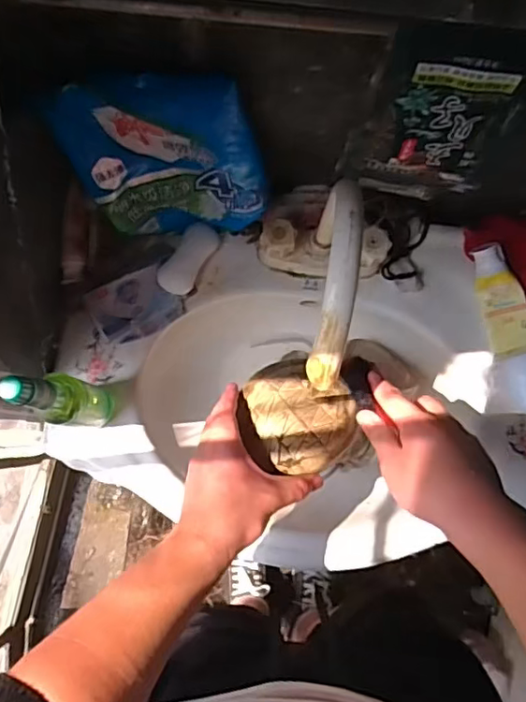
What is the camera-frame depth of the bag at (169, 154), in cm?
57.3
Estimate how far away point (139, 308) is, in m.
0.652
